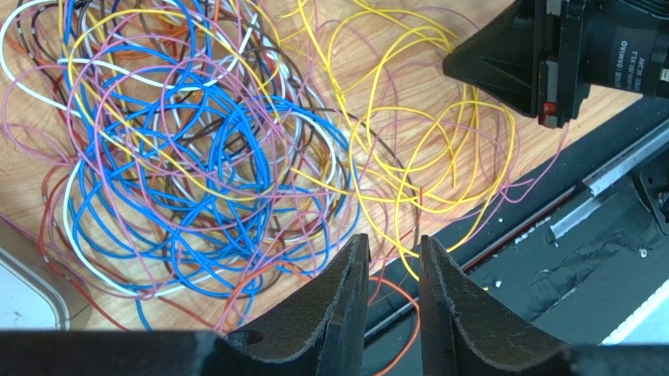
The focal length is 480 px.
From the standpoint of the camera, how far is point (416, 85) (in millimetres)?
346

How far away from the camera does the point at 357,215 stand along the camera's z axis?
32.2 centimetres

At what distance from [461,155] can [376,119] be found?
7.2 cm

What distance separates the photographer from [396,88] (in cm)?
34.2

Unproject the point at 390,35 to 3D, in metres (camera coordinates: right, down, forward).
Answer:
(0.041, -0.111, 0.344)

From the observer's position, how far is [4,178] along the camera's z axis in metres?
0.277

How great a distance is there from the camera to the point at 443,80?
1.157 ft

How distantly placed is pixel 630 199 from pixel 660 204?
0.029 m

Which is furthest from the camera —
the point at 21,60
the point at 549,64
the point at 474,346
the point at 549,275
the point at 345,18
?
the point at 549,275

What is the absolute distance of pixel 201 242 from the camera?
299mm

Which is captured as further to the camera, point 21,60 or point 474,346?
point 21,60

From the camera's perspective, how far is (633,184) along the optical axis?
1.302ft

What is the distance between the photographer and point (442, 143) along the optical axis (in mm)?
349

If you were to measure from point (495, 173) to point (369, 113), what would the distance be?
11.2 centimetres

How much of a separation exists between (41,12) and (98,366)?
0.312 m

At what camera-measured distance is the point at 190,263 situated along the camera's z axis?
0.297 metres

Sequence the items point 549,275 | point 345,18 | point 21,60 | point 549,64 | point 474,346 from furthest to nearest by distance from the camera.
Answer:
point 549,275, point 345,18, point 21,60, point 549,64, point 474,346

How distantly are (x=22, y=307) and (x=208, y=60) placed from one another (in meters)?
0.164

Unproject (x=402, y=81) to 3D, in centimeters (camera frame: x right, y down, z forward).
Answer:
(4.9, -7.7, 34.3)

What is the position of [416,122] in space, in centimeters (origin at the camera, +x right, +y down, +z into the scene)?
(6.0, -4.8, 34.5)

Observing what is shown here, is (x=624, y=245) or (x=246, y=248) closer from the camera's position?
(x=246, y=248)

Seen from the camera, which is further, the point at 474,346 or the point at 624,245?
the point at 624,245

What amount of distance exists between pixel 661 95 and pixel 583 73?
0.134ft
